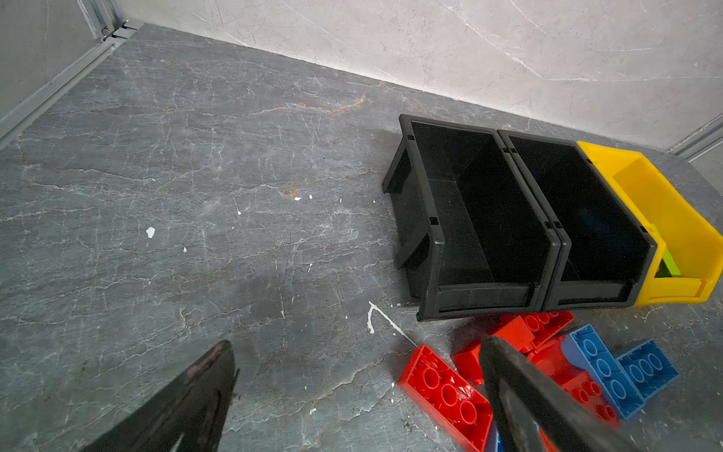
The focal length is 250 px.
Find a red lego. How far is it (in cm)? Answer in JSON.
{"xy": [430, 382], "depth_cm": 19.4}
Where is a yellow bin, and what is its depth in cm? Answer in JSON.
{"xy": [629, 179], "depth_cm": 35.5}
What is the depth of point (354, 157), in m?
0.331
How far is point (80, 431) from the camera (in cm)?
15.2
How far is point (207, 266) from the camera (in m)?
0.218
